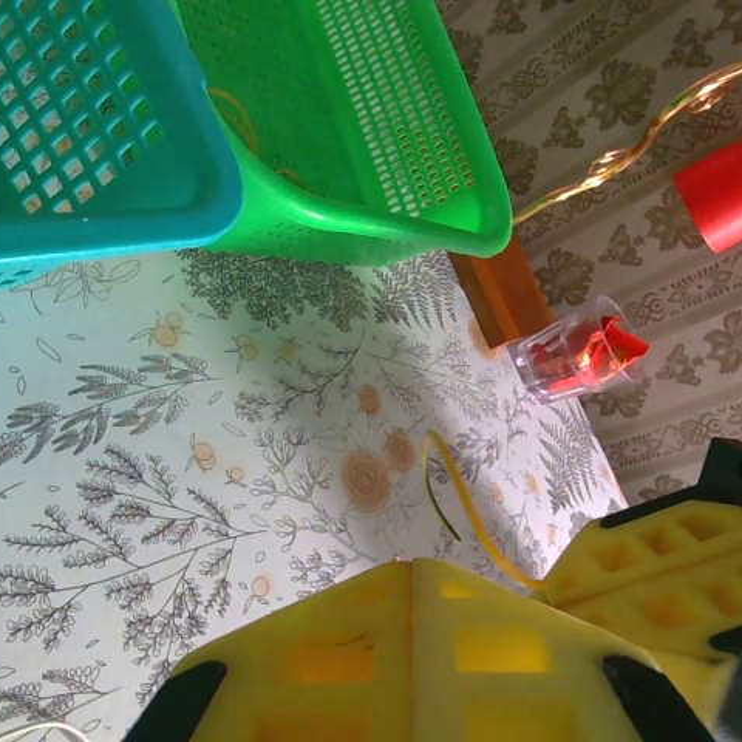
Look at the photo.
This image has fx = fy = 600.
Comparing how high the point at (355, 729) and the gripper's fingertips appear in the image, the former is lower.
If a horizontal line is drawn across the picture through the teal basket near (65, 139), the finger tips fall below it.
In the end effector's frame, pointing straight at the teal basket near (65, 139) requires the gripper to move up.
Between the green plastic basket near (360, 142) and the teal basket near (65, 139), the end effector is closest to the teal basket.
